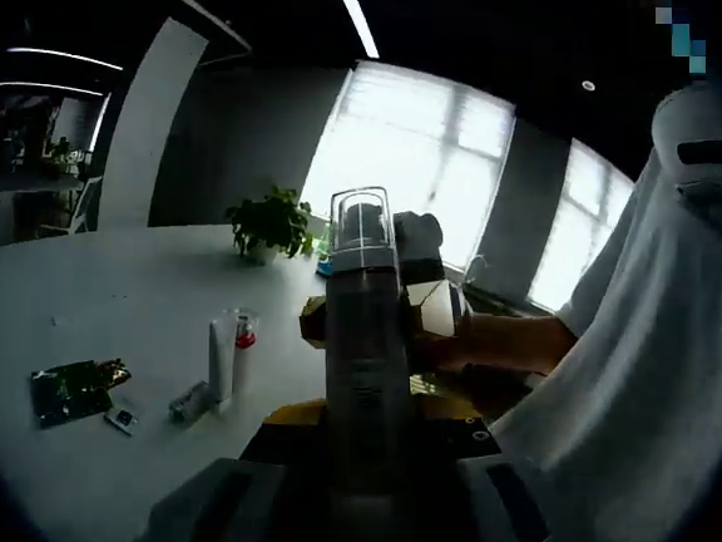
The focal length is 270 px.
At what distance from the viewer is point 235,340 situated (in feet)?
1.124

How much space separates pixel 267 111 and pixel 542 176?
116.27 inches

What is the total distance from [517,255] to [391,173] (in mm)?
1413

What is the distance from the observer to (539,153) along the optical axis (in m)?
1.962

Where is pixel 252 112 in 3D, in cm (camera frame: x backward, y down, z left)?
(-248.3, -183.9, 124.3)

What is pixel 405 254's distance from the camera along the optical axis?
8.34 inches

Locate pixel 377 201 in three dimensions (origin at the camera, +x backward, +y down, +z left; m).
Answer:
(-0.115, -0.031, -0.008)

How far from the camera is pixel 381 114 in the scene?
91.27 inches

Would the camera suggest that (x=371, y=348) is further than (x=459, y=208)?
No

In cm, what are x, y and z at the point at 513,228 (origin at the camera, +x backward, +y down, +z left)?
(-214.9, -39.3, -141.0)

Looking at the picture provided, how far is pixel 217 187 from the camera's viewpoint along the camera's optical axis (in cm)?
267.5

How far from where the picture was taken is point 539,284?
215.7 centimetres

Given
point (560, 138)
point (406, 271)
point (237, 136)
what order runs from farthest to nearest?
point (237, 136), point (560, 138), point (406, 271)

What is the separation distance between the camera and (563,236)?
6.681 feet

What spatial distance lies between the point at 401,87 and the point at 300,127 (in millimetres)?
1135

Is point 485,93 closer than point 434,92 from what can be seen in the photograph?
Yes

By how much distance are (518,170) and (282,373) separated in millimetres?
2543

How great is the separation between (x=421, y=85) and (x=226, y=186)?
2.395 metres

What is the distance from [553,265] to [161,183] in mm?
4689

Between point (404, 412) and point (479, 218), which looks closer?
point (404, 412)

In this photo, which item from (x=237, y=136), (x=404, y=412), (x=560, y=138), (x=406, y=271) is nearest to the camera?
(x=404, y=412)

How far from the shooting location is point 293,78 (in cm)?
234.3

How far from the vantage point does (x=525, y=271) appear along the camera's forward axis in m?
2.167
